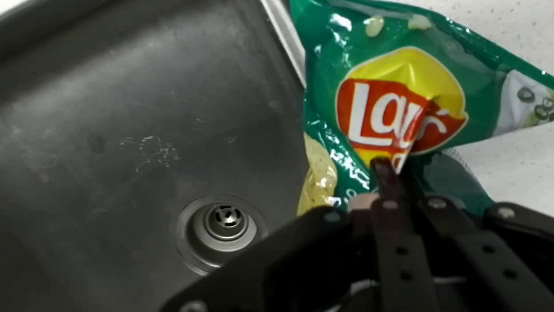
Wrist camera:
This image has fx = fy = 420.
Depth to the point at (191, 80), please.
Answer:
About 44.1 cm
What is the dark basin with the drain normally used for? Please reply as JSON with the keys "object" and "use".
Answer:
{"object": "sink", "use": "washing things and draining away water"}
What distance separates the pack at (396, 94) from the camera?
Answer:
About 14.3 cm
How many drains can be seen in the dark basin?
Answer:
One drain
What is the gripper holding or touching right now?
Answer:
A green Lay's chip bag
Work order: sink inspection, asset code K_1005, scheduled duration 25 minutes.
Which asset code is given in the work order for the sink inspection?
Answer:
The asset code given for the sink inspection is K_1005.
